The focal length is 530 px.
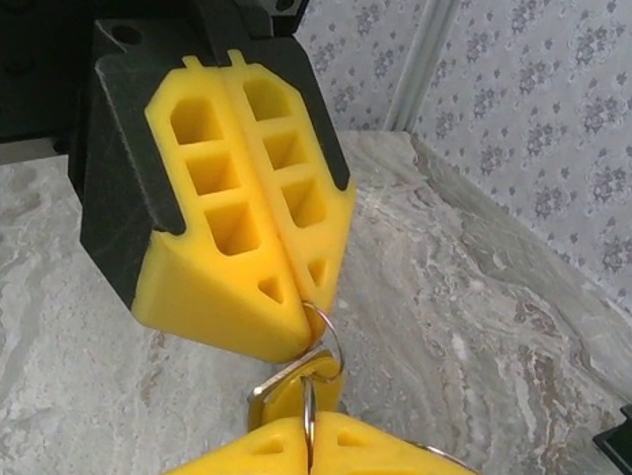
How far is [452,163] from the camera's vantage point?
0.872 meters

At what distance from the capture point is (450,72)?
0.863 m

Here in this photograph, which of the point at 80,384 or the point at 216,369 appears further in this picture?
the point at 216,369

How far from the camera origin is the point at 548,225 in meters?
0.731

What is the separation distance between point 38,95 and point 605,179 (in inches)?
27.00

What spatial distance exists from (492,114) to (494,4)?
15.8 centimetres

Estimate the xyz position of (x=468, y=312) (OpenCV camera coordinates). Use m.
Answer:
(0.154, 0.076, 0.538)

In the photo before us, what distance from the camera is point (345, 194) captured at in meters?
0.124

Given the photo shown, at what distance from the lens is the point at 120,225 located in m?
0.112

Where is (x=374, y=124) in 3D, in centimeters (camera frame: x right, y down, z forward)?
(10.4, -20.1, 94.7)

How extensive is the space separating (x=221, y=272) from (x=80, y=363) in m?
0.322

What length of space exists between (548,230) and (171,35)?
0.711 meters

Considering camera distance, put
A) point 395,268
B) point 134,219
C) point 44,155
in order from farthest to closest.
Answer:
point 395,268 > point 44,155 > point 134,219

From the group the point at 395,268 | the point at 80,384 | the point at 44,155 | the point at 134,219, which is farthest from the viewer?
the point at 395,268

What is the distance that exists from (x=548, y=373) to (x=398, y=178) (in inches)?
13.75

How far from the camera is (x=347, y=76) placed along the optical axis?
0.858 meters

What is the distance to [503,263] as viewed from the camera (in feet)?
2.076

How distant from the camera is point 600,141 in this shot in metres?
0.664

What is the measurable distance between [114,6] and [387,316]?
42.4 centimetres

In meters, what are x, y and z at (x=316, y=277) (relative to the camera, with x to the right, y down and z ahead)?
(0.000, 0.009, 0.116)

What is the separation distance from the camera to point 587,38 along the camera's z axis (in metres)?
0.666

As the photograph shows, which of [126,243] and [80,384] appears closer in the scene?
[126,243]

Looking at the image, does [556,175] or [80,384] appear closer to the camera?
[80,384]
